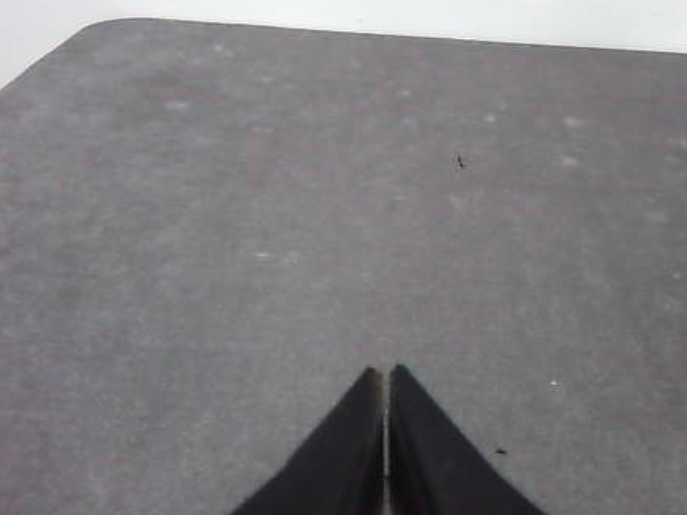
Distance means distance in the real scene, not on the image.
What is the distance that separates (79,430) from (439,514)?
0.232 m

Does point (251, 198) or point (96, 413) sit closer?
point (96, 413)

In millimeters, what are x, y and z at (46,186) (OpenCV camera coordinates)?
(-176, -43, 436)

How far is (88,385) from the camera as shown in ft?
0.984

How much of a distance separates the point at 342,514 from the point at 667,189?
0.440 meters

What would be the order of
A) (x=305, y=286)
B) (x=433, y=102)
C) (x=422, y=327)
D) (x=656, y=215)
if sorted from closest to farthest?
(x=422, y=327) → (x=305, y=286) → (x=656, y=215) → (x=433, y=102)

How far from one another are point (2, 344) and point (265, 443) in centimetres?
12.9

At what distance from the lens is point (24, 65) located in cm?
73.8

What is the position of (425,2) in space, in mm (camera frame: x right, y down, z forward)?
(80, -250, 682)

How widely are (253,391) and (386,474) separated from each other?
0.187 meters

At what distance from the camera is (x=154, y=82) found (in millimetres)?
580

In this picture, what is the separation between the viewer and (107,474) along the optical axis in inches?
10.37

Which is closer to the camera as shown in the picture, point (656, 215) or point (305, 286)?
point (305, 286)

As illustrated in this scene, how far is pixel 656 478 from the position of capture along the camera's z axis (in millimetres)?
266

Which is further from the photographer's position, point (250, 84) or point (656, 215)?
point (250, 84)

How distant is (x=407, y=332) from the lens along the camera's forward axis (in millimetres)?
332

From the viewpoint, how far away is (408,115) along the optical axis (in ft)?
1.774

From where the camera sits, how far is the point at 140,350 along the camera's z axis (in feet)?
1.042

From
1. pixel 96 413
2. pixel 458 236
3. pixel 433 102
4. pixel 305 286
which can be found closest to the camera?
pixel 96 413

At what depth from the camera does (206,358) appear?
313 mm

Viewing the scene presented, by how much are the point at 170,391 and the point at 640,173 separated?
0.344 metres

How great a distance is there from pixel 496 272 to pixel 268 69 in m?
0.328

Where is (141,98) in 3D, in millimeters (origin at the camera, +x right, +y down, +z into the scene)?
(-155, -123, 554)
